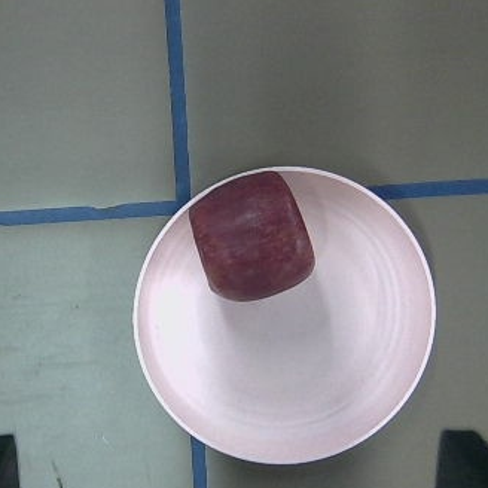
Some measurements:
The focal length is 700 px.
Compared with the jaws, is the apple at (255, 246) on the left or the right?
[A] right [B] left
[A]

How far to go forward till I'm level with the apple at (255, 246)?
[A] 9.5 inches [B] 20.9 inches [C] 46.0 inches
[A]

